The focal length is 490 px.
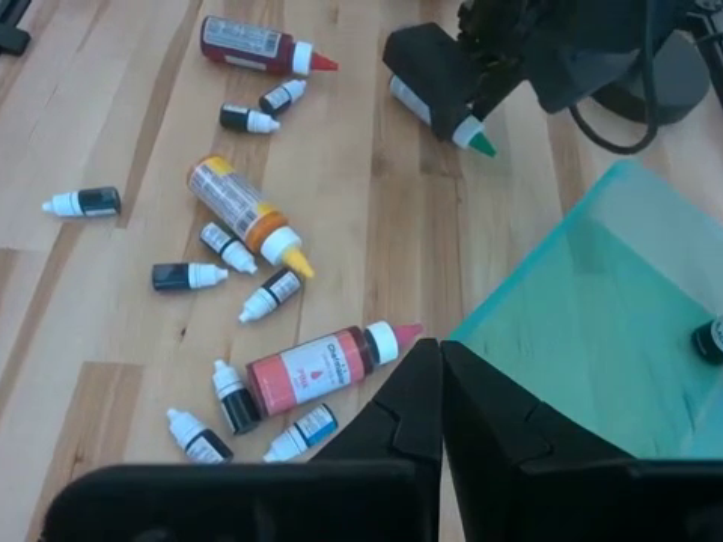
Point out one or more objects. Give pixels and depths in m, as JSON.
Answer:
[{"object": "pink-capped red bottle", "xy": [318, 369], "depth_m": 0.306}, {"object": "tray", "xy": [616, 325], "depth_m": 0.385}]

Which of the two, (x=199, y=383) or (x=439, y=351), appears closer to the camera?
(x=439, y=351)

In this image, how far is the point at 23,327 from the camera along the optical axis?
1.080 feet

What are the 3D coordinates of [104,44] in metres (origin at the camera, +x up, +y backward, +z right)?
(0.203, -0.452, -0.229)

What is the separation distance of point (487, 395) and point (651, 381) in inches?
14.32

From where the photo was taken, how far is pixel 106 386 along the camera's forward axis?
0.319 m

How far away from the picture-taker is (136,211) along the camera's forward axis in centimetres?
37.8

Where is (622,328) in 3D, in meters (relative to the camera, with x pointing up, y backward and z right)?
(-0.047, -0.385, 0.213)

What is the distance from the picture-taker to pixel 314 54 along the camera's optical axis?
1.466 ft

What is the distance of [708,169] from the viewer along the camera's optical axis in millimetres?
485

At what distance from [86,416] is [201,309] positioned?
94 mm

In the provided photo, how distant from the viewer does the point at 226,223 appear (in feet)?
1.186

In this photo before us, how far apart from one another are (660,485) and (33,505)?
13.62 inches

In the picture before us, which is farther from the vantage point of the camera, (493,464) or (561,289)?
(561,289)

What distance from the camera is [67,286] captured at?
345mm

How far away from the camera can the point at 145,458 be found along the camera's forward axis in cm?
30.2

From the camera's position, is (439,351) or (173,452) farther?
(173,452)

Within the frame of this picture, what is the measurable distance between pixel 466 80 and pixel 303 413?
246mm
